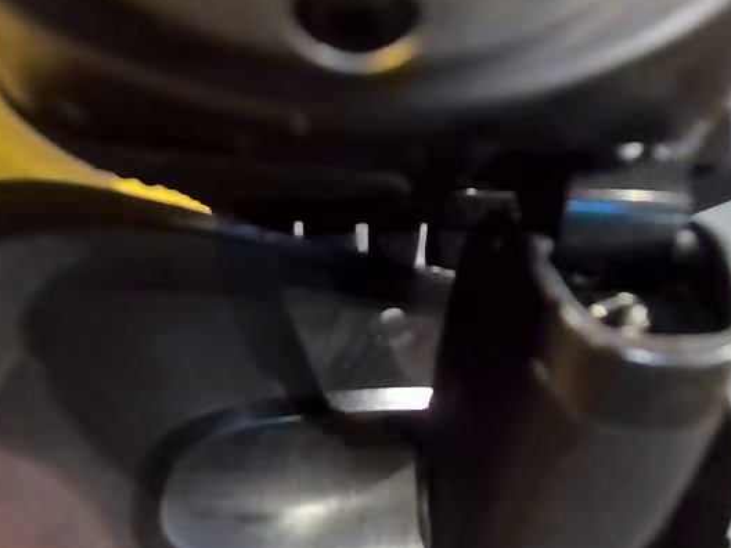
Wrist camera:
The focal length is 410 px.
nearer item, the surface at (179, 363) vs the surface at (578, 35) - The surface at (578, 35).
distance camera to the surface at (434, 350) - 10.0 cm.
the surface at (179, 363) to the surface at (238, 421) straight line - 2.1 cm.
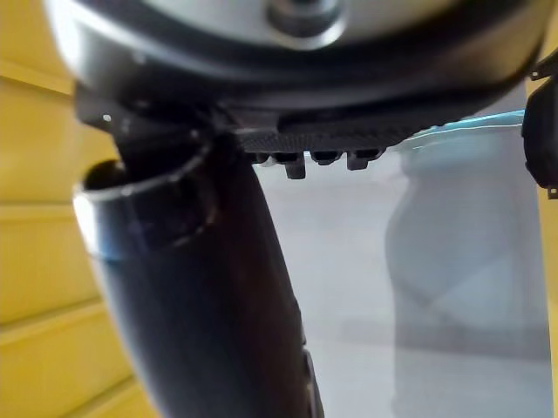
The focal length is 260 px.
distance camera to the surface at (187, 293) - 5.0 cm.
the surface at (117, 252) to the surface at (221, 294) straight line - 2.1 cm.
